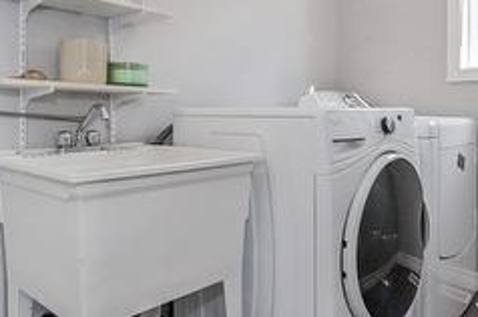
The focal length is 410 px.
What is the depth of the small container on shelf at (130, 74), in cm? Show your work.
Edge pixels: (107, 73), (149, 74)
True size: about 14.3 cm
Apparent size = sqrt((149 - 107)^2 + (74 - 73)^2) = 42 px
Depth = focal length * true size / apparent size = 410 * 14.3 / 42 = 139.6 cm
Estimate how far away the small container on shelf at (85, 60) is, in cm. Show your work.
Edge pixels: (57, 60), (108, 60)
True size: about 16.2 cm
Apparent size = 108 - 57 = 51 px
Depth = focal length * true size / apparent size = 410 * 16.2 / 51 = 130.2 cm
